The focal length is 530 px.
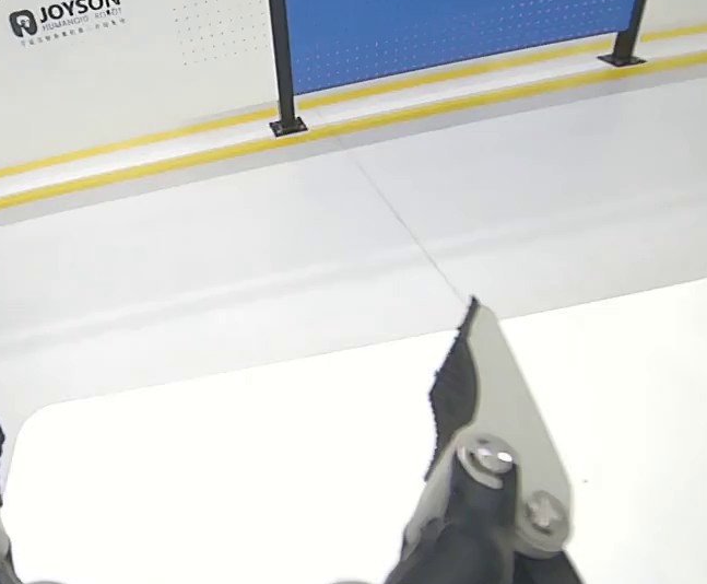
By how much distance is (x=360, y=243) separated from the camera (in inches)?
62.99

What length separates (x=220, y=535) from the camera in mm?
357

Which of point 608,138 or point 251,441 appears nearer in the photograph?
point 251,441

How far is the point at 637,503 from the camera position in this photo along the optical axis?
1.286 feet

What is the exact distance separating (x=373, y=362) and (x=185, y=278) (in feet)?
3.77

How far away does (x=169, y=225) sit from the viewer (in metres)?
1.68

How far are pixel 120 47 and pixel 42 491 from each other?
5.964 ft

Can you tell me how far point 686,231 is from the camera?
5.287ft

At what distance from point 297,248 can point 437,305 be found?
43.9 centimetres

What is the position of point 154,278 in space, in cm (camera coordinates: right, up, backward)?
(-59.1, 4.1, -150.2)

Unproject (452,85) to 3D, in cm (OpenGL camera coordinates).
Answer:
(40.0, 84.0, -227.1)

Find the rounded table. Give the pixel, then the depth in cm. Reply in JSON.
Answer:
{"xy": [698, 412], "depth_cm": 44.9}

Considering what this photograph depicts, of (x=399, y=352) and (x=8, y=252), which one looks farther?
(x=8, y=252)

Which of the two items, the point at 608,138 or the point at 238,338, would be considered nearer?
the point at 238,338

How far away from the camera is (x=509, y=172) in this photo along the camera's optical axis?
1839mm

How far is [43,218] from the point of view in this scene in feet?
5.62

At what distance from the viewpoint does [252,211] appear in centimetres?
171.9

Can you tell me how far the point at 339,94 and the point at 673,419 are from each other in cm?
196.7
